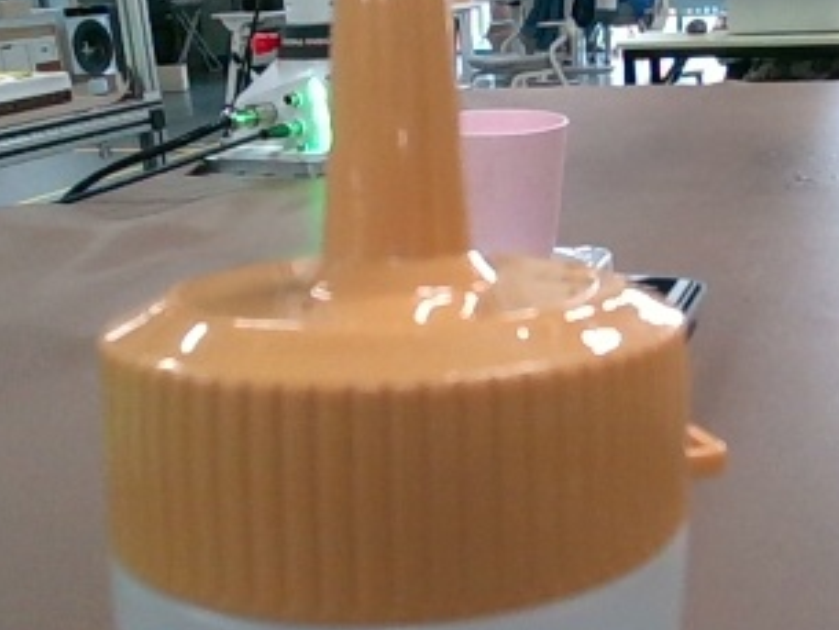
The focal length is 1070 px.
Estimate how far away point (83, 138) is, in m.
1.885
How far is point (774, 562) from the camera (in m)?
0.356
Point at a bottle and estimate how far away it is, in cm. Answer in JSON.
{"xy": [394, 529], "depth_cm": 7.9}
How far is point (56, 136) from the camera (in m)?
1.826
